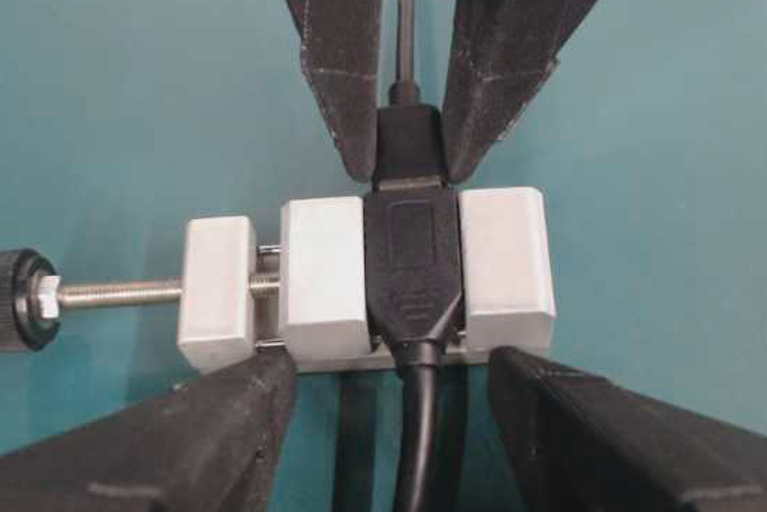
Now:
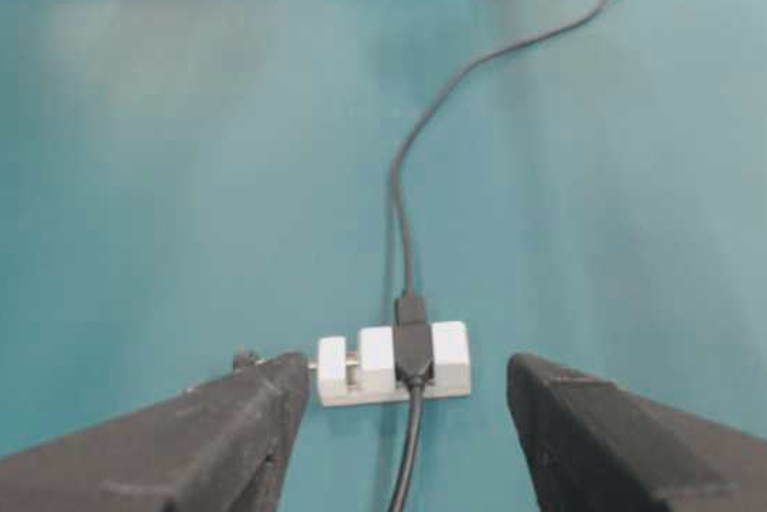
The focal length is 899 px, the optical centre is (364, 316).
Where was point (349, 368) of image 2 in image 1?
[260, 300]
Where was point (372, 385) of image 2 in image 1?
[312, 347]
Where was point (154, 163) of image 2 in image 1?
out of view
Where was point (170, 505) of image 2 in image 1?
on the gripper
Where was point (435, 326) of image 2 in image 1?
[468, 198]
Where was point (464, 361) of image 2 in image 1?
[537, 305]
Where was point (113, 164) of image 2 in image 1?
out of view
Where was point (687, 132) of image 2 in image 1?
out of view
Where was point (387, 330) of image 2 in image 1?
[352, 206]
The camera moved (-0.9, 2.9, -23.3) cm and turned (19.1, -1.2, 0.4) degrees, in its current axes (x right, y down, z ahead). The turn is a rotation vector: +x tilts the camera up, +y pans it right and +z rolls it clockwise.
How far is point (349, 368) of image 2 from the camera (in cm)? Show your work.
Same point in image 1: (260, 300)
Lens distortion: small
Without the rotation = (260, 300) rotated by (-19.1, 1.2, -0.4) degrees = (275, 610)
Disparity in y = 610 - 368 = 242 px
Pixels from centre = 610 - 316 = 294 px
Depth = (focal length * move down - pixels from centre * move ahead) / disparity = (899 * 2.9 - 294 * (-23.3)) / 242 = (2607.1 - (-6850.2)) / 242 = 9457.3 / 242 = 39.1 cm
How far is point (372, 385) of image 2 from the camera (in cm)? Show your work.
Same point in image 1: (312, 347)
Lens distortion: small
Without the rotation = (312, 347) rotated by (-19.1, 1.2, -0.4) degrees = (329, 663)
Disparity in y = 663 - 385 = 278 px
Pixels from centre = 663 - 316 = 347 px
Depth = (focal length * move down - pixels from centre * move ahead) / disparity = (899 * 2.9 - 347 * (-23.3)) / 278 = (2607.1 - (-8085.1)) / 278 = 10692.2 / 278 = 38.5 cm
